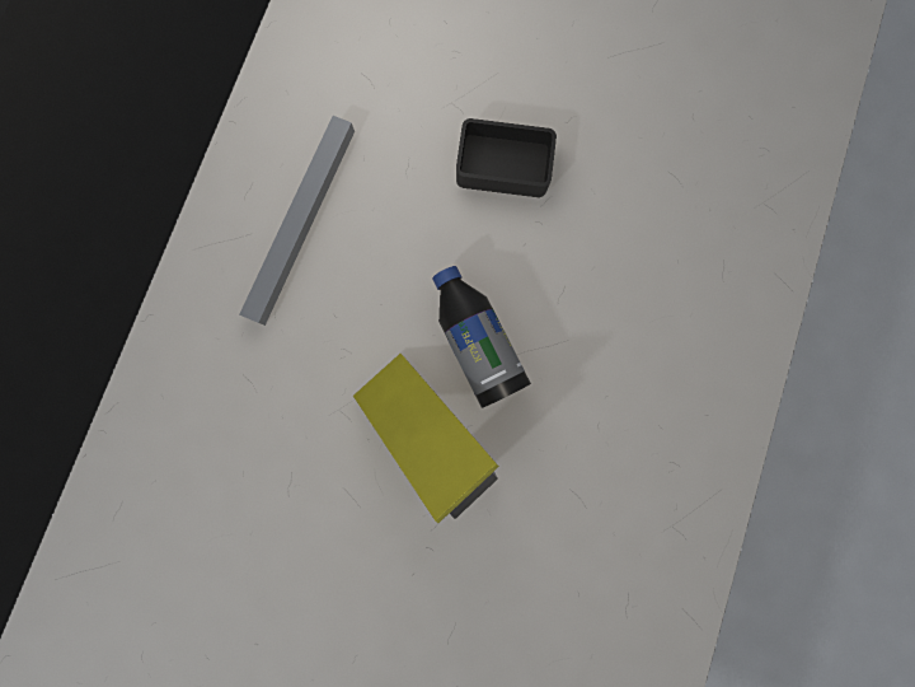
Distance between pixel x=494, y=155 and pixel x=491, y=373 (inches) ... 10
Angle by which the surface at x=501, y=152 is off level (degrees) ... 0
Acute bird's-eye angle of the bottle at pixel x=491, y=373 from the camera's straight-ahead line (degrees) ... 25
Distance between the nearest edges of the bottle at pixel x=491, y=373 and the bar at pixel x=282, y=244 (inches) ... 6
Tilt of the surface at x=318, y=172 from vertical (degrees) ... 89
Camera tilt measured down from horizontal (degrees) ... 83
